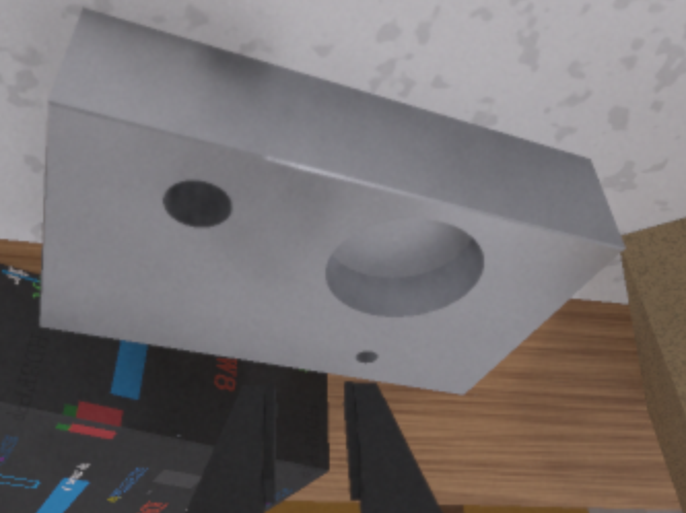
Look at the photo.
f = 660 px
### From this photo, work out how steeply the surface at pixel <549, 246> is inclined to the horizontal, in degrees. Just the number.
0

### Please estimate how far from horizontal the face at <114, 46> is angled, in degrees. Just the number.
90

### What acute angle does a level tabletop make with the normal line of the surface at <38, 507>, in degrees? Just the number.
90

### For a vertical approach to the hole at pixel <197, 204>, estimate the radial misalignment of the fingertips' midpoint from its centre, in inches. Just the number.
2

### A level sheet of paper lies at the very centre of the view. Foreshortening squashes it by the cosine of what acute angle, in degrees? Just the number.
51

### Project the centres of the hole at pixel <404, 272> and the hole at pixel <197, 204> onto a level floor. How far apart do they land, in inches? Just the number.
2

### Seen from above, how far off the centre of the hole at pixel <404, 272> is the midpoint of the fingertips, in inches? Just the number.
1

